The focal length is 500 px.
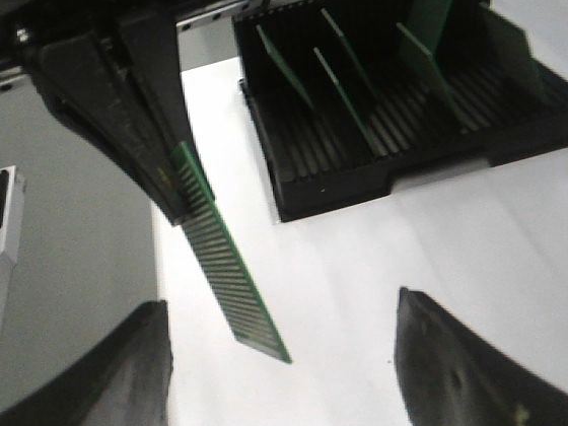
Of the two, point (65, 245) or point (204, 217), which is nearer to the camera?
point (204, 217)

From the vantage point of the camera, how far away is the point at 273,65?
475 mm

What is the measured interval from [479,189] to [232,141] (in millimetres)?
224

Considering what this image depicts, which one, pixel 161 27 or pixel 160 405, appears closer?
pixel 160 405

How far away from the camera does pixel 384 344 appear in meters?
0.331

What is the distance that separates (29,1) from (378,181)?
29.6 centimetres

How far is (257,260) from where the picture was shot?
38.7 centimetres

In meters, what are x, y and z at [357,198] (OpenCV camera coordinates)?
(0.060, -0.012, 0.409)

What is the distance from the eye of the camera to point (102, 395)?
7.8cm

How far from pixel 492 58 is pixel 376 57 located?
0.342ft

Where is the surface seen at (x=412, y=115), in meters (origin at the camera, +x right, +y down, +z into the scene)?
(0.107, -0.082, 0.418)

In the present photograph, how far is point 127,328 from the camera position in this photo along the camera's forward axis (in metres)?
0.097

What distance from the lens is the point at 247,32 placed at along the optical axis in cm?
45.0

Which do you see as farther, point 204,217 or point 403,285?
point 403,285

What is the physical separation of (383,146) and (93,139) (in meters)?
0.264

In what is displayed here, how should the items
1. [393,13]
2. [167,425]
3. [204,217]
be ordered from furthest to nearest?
[393,13], [167,425], [204,217]

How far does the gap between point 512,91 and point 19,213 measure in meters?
0.463

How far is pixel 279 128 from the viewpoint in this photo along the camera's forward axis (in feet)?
1.430

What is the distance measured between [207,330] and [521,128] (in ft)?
0.942

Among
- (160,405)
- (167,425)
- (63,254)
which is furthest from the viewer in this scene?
(63,254)

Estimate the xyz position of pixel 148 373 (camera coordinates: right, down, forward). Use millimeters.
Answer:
(-26, 31, 98)

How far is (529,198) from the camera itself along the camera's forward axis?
0.389 m

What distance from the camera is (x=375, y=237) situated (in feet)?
1.264
